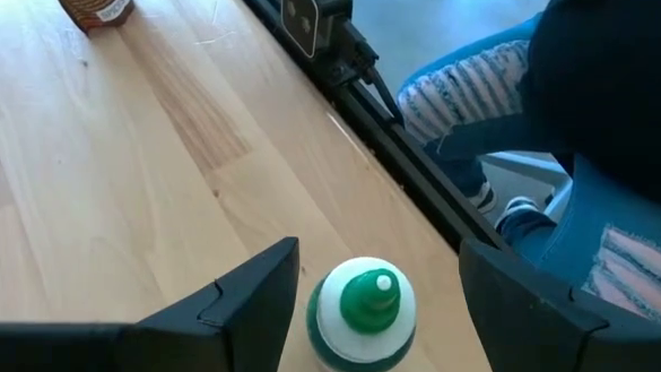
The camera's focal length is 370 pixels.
Which object has the greater depth, the green-tipped white cap at x=364, y=311 or point x=233, y=295?
the green-tipped white cap at x=364, y=311
Can you tell me whether point x=622, y=286 or the brown jar at x=93, y=0 is closer to the camera?
the brown jar at x=93, y=0
Distance, the green-tipped white cap at x=364, y=311 to point x=233, y=295? A rough figure will do.
approx. 4cm
What's the depth of point x=307, y=353 in this frame? A rough figure will do.
approx. 18cm
Estimate the distance between the camera and point x=123, y=126. A rough figure will do.
approx. 24cm
At what distance from the camera does point x=0, y=195 appear? A rough figure will do.
approx. 21cm
